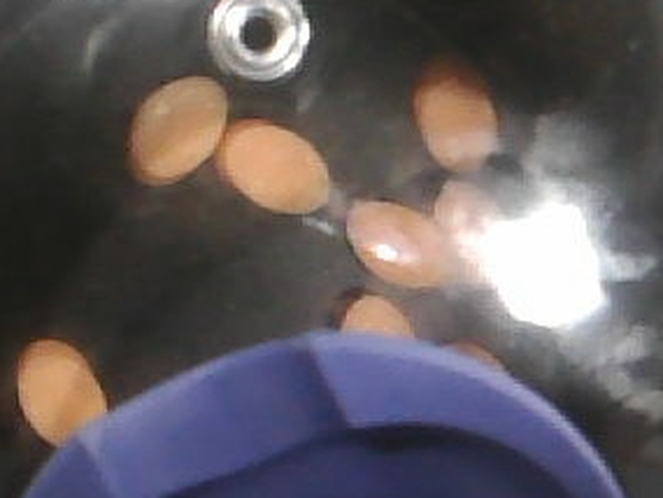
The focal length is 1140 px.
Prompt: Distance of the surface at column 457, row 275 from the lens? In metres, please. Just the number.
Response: 0.259

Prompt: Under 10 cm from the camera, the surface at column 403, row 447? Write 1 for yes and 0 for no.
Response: 1

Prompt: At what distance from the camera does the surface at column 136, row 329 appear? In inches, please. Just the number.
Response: 9.9

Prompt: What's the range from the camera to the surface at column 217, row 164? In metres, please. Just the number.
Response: 0.250

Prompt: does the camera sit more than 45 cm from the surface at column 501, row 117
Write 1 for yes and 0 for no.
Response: 0

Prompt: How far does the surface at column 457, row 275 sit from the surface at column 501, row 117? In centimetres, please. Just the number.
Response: 3.7

